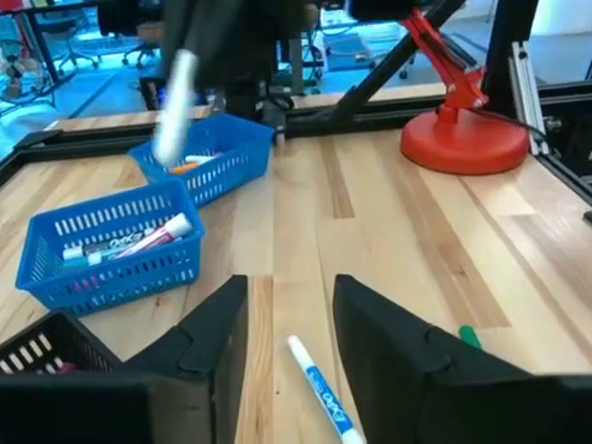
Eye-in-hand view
Relative to where the gripper currently aims, the blue marker at (299, 352) lies 2.0 centimeters right and 12.7 centimeters down.
Along the tool axis, the blue marker at (299, 352) sits beyond the tool tip by 14.2 centimeters.
